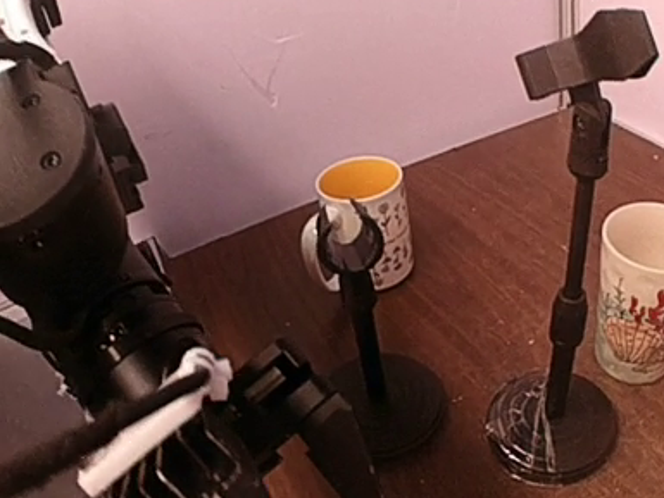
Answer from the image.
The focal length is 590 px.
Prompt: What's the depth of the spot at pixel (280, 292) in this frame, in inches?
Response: 25.6 inches

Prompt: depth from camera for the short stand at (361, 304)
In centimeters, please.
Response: 40.7 centimeters

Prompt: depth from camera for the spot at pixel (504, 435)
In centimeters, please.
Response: 42.7 centimeters

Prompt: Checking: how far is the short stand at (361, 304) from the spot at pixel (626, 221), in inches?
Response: 9.2 inches

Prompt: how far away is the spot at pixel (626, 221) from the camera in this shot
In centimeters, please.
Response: 44.0 centimeters

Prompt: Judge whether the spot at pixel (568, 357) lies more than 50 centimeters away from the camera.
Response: no

